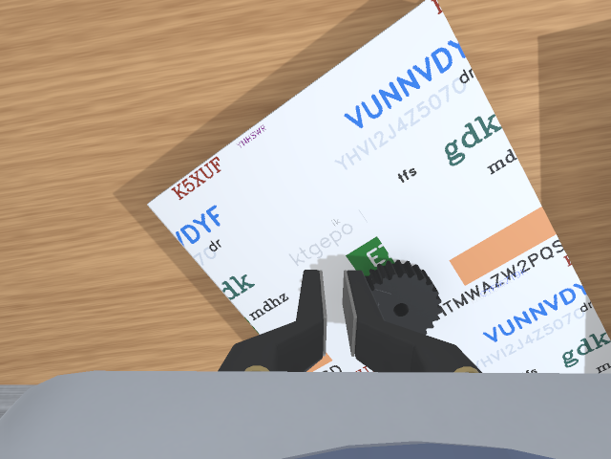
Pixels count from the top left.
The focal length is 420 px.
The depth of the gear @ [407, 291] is 20.3 centimetres.
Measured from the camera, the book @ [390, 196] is 20.3 centimetres away.
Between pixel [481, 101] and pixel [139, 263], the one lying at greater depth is pixel [139, 263].
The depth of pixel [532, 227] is 20.9 centimetres.
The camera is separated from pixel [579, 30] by 18.6 centimetres.
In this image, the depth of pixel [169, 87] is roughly 19.4 centimetres.
